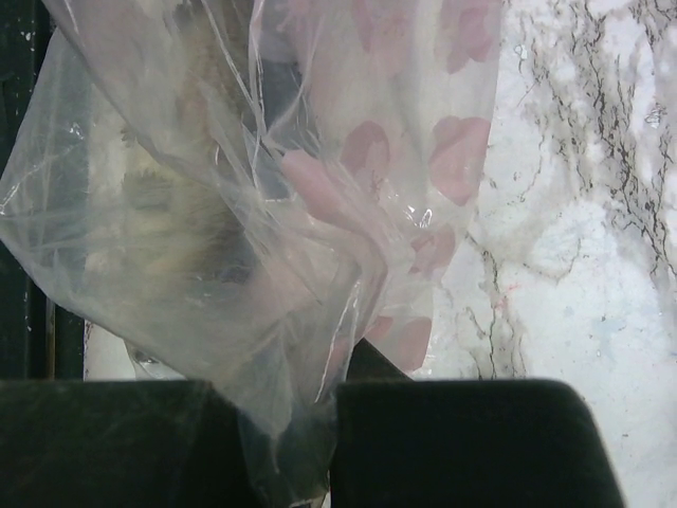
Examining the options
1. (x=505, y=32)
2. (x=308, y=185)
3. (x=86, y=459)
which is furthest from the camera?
(x=505, y=32)

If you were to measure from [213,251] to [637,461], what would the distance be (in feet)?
0.699

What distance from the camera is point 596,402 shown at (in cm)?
18.6

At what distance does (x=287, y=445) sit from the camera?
66 millimetres

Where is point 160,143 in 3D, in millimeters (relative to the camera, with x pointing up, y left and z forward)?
(53, 85, 194)

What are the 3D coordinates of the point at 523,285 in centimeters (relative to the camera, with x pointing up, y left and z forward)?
(-1.3, -8.4, 19.1)

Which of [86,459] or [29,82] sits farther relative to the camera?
[29,82]

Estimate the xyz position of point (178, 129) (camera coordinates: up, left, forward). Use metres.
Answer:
(0.059, 0.076, 0.193)

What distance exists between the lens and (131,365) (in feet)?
0.653

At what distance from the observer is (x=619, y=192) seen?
0.627ft

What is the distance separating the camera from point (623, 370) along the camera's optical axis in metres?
0.186

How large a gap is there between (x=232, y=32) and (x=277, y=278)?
0.391ft

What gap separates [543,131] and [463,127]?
1.50 inches

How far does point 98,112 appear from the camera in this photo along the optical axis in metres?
0.201

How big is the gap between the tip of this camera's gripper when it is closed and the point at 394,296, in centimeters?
4.1

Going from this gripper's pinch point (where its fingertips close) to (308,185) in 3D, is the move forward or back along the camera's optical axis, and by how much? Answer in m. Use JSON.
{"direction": "forward", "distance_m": 0.029}

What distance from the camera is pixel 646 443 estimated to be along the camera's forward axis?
0.603ft

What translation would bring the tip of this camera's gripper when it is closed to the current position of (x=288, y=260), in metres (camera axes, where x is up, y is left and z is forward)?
(0.018, 0.016, 0.024)

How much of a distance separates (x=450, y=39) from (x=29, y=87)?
21.3 cm

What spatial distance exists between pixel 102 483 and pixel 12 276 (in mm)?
232

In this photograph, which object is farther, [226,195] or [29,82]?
[29,82]

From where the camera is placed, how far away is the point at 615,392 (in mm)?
186

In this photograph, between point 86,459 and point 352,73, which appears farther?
point 352,73

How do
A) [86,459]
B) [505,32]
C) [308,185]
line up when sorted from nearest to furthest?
1. [86,459]
2. [308,185]
3. [505,32]

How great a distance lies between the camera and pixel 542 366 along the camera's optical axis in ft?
0.618

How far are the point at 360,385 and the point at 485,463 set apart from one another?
0.011 meters

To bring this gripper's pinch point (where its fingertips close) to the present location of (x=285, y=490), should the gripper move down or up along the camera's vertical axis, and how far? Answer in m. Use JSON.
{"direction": "down", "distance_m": 0.020}
